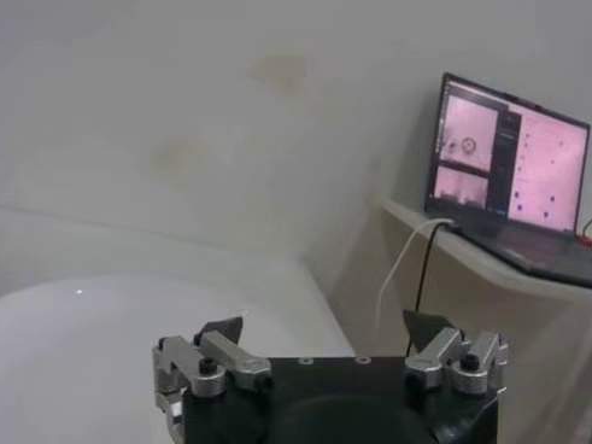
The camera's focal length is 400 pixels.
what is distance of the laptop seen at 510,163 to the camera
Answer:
0.741 m.
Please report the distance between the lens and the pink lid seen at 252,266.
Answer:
Not visible.
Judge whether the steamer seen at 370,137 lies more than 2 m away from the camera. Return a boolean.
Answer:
Steamer not found.
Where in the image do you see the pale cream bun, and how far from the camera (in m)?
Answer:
No pale cream bun visible.
